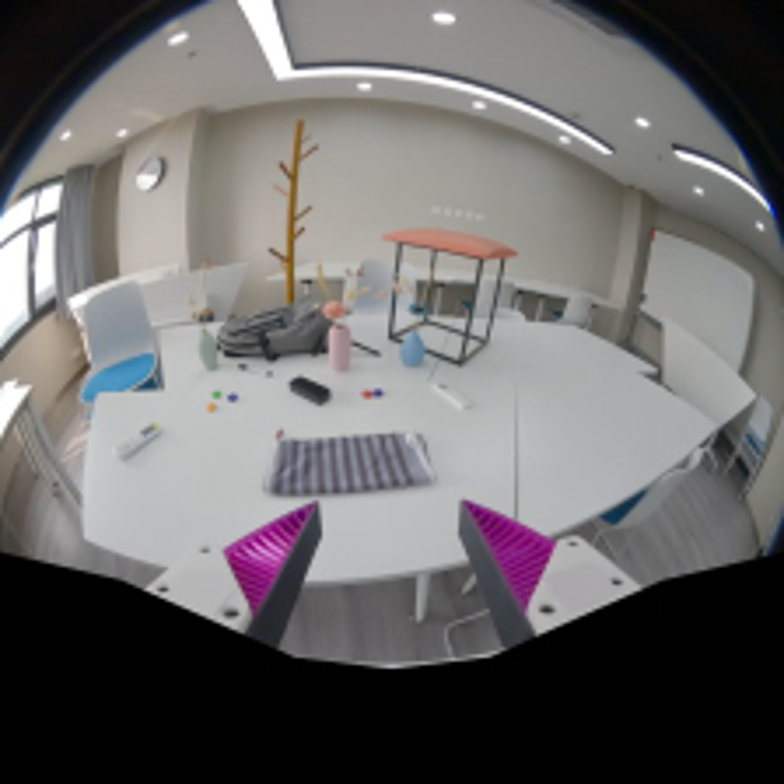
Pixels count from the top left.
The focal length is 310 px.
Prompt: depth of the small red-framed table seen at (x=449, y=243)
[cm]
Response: 90.5cm.

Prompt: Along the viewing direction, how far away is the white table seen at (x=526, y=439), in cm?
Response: 79.6cm.

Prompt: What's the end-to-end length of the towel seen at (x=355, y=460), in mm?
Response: 353mm.

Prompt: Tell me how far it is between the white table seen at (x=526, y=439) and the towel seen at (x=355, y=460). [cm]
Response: 47.7cm.

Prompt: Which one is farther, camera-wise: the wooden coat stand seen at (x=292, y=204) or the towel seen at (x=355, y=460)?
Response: The wooden coat stand.

